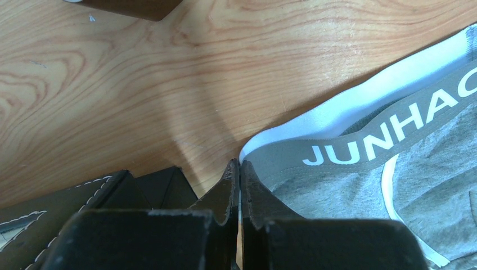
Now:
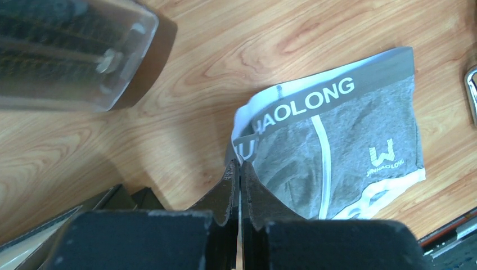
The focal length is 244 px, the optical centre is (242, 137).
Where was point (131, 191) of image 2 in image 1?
[150, 169]
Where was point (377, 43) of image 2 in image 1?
out of view
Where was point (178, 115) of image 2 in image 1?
[244, 50]
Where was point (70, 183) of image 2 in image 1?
[55, 143]
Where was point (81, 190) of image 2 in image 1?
[74, 156]
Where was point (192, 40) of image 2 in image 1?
out of view
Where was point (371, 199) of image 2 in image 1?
out of view
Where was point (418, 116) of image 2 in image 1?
out of view
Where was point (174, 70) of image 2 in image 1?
out of view
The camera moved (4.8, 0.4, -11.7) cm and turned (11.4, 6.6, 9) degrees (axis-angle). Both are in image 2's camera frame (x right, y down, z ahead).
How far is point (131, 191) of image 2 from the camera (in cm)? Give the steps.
Same point in image 1: (150, 169)
Lens distortion: small
Without the rotation = (150, 169) rotated by (-11.4, -6.6, -9) degrees = (121, 242)
Disparity in y = 242 - 191 = 51 px
Pixels from centre = 242 - 137 = 105 px
Depth = (focal length * move down - pixels from centre * move ahead) / disparity = (244 * 0.4 - 105 * (-11.7)) / 51 = (97.6 - (-1228.5)) / 51 = 1326.1 / 51 = 26.0 cm
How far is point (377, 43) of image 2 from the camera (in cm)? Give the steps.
Same point in image 1: out of view, so can't triangulate
Estimated depth ~ 26.8 cm
